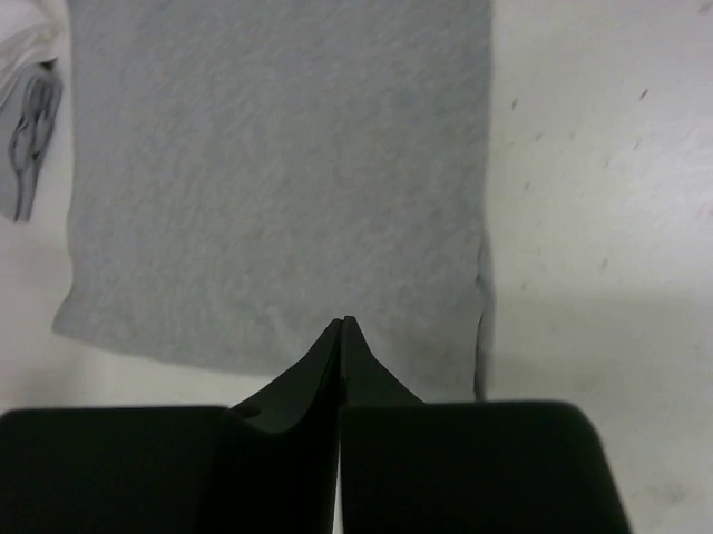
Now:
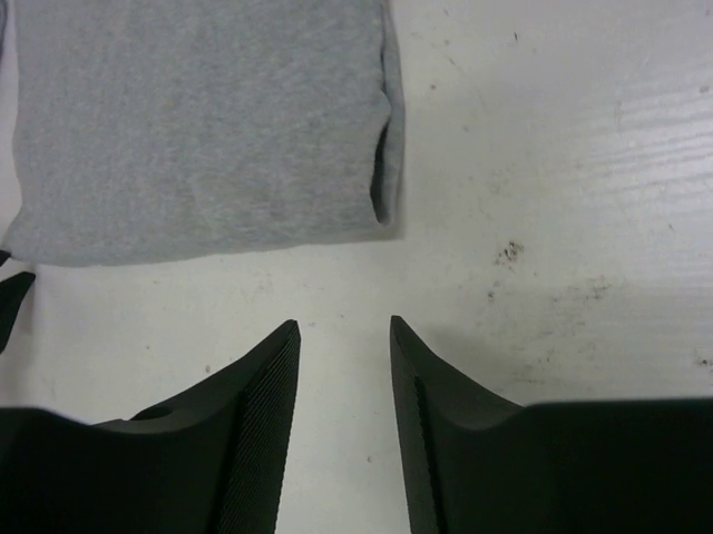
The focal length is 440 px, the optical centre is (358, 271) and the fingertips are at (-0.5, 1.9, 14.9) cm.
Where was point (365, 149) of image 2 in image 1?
[461, 328]
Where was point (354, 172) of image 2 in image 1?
[451, 351]
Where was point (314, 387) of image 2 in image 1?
out of view
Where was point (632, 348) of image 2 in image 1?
out of view
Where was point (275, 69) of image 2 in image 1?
[366, 232]
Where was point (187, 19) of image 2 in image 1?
[271, 162]
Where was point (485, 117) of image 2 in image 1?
[572, 325]
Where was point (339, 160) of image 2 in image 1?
[432, 331]
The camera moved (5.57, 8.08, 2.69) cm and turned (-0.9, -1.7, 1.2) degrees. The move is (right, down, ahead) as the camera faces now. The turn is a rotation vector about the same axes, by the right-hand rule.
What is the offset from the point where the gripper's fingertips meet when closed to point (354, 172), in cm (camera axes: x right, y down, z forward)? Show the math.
In image 1: (451, 351)
Lens distortion: small
Without the rotation = (451, 351) rotated by (0.9, 1.7, -1.2) degrees = (466, 342)
Shift in y = 342 - 172 = 170 px
Pixels from centre = 342 - 271 = 71 px
Depth = (focal length * move down - pixels from centre * move ahead) / shift = (440 * 8.08 - 71 * 2.69) / 170 = (3555.2 - 190.99) / 170 = 3364.21 / 170 = 19.8 cm
Right of the camera = (x - centre x) * depth / focal length = (354 - 358) * 19.8 / 440 = -0.2 cm
Down from the camera = (y - centre y) * depth / focal length = (172 - 271) * 19.8 / 440 = -4.5 cm
Offset = (right, down, depth) - fingertips = (-0.2, -4.5, 19.8) - (-0.5, 1.9, 14.9) = (0.3, -6.4, 4.9) cm
Between the fingers? no
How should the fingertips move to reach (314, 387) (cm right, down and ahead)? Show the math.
In image 1: out of view, so can't triangulate
Depth by eye: about 22.3 cm
Right of the camera = (x - centre x) * depth / focal length = (314 - 358) * 22.3 / 440 = -2.2 cm
Down from the camera = (y - centre y) * depth / focal length = (387 - 271) * 22.3 / 440 = 5.9 cm
Offset = (right, down, depth) - fingertips = (-2.2, 5.9, 22.3) - (-0.5, 1.9, 14.9) = (-1.7, 4.0, 7.4) cm
Between the fingers? no
